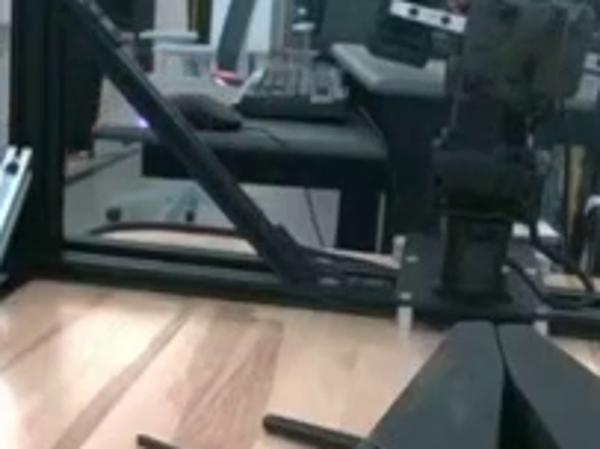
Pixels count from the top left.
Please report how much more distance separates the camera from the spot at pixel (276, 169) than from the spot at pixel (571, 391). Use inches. Roughly 41.4 inches farther from the camera.
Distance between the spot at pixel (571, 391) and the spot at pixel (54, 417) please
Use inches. That's roughly 20.5 inches.
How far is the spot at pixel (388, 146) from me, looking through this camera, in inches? Its depth is about 44.8 inches.
